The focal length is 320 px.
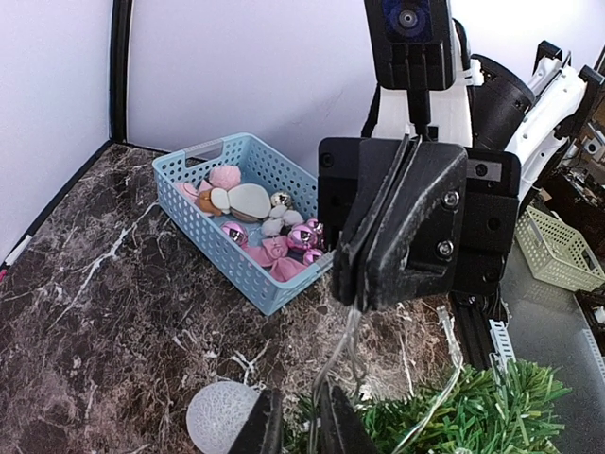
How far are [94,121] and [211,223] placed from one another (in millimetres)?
407

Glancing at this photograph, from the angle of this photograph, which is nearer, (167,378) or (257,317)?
(167,378)

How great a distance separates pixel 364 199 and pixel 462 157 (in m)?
0.051

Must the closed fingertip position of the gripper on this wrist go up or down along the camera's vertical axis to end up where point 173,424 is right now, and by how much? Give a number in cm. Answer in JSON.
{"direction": "down", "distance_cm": 15.3}

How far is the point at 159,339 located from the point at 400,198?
35.1 centimetres

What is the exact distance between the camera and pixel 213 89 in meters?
0.608

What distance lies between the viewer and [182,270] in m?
0.435

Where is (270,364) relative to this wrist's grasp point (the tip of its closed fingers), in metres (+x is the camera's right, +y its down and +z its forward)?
(-0.031, 0.111, 0.277)

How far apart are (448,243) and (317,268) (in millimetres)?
272

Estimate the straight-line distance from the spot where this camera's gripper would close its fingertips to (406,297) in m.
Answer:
0.047

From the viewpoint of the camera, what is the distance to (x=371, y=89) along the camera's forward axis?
590mm

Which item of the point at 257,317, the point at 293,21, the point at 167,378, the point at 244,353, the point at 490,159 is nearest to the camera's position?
the point at 490,159

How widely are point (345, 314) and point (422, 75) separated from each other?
383mm

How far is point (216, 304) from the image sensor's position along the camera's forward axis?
0.411m

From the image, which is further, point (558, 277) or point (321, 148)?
point (558, 277)

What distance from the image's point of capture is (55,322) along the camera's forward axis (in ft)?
1.039

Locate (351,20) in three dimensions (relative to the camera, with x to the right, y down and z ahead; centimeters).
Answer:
(10.3, -37.8, 50.2)

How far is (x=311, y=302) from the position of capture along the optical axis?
454 millimetres

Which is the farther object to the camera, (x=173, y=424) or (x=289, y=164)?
(x=289, y=164)

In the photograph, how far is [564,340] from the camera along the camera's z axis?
516 millimetres

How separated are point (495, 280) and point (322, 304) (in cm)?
34.0

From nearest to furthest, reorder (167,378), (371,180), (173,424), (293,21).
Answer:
1. (371,180)
2. (173,424)
3. (167,378)
4. (293,21)

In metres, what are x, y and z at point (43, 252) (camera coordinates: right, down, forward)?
(-0.369, 0.035, 0.378)

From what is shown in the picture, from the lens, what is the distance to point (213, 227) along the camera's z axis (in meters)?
0.405

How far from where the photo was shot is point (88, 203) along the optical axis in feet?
1.539

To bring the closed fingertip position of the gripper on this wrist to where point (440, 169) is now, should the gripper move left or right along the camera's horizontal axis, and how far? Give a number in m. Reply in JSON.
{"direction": "right", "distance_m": 0.050}

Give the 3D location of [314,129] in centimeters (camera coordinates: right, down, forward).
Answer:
(4.1, -20.7, 65.8)
